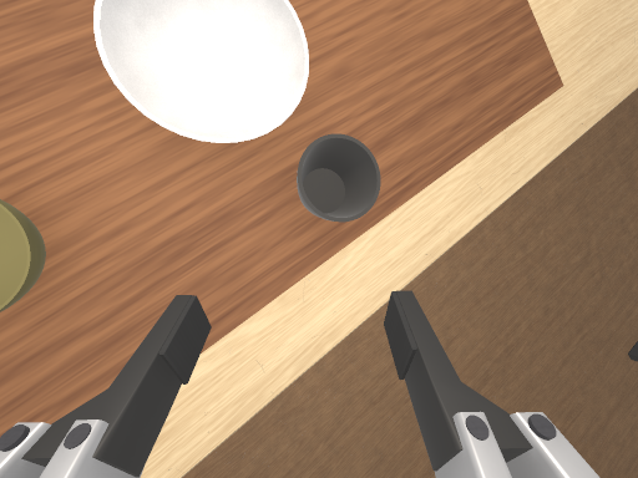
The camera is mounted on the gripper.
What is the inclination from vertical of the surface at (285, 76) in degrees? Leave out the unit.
52

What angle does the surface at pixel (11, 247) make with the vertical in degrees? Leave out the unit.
90

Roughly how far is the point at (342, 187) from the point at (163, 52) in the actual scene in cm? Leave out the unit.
15.1

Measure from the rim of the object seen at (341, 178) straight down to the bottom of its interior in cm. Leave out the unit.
3.9

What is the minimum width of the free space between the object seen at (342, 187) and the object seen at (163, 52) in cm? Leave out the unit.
2.8

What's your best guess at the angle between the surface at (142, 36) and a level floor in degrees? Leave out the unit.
35

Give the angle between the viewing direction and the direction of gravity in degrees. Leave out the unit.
14

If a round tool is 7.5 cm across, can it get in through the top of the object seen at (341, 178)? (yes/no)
No.

